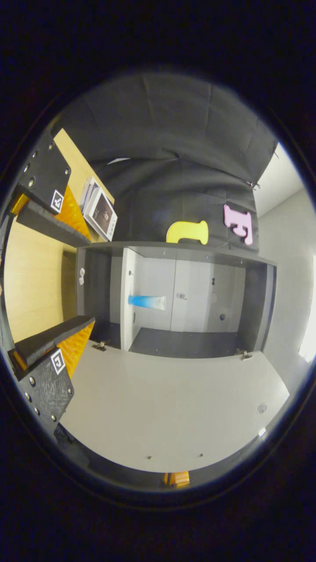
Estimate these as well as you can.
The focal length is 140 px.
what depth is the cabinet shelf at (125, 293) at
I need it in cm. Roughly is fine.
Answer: That's 42 centimeters.
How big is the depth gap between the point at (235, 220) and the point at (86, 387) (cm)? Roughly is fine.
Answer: Approximately 64 centimeters.
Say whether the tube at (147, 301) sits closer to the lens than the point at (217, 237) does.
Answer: yep
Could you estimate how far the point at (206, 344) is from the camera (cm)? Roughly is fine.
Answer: Estimated at 54 centimeters.
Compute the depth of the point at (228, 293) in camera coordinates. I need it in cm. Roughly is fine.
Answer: Close to 66 centimeters.
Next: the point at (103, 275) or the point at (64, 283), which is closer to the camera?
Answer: That would be the point at (64, 283).
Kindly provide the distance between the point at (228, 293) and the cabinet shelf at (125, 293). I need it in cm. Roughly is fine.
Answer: They're about 60 centimeters apart.
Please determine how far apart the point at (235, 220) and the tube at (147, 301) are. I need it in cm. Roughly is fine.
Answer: roughly 99 centimeters
